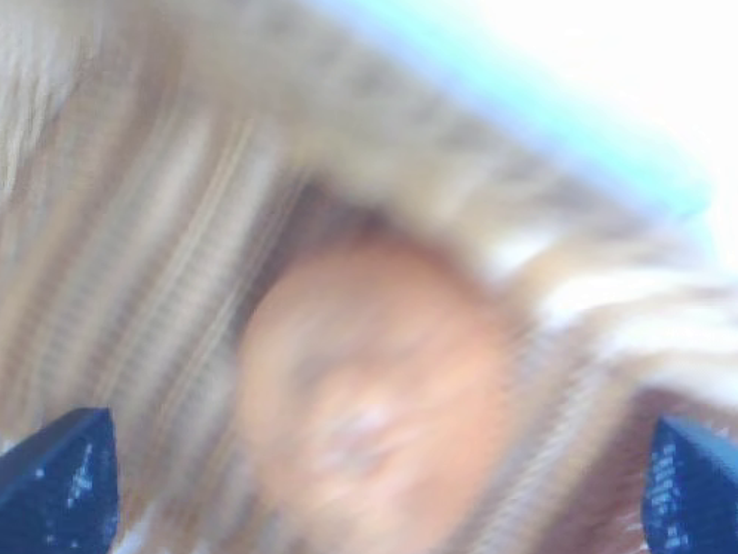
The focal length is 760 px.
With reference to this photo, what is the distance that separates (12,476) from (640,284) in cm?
13.0

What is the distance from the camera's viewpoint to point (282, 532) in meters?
0.187

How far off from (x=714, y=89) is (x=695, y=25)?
14mm

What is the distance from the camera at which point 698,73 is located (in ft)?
0.514

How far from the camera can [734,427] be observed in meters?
0.176

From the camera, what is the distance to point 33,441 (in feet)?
0.342

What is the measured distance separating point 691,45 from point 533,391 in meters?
0.082

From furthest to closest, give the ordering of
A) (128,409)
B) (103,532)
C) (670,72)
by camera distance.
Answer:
1. (128,409)
2. (670,72)
3. (103,532)

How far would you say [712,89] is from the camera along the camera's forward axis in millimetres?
157

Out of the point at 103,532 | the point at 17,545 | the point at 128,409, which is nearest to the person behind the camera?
the point at 17,545

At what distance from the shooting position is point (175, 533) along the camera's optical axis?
7.41 inches

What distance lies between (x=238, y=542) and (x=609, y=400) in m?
0.096

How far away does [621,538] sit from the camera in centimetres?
18.7

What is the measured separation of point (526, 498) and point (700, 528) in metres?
0.085

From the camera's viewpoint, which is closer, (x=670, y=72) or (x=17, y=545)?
(x=17, y=545)

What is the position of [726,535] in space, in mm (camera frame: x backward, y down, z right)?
(-99, 33, 46)

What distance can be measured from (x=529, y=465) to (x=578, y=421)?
16 millimetres

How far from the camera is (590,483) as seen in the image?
0.184 metres

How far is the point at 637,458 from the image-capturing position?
0.182 m

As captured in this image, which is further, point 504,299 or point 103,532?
point 504,299

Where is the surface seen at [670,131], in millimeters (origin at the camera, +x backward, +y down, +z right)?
(-160, -31, 63)

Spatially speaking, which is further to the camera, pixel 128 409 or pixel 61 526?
pixel 128 409

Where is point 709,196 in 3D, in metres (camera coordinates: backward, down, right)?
(-0.162, -0.017, 0.073)
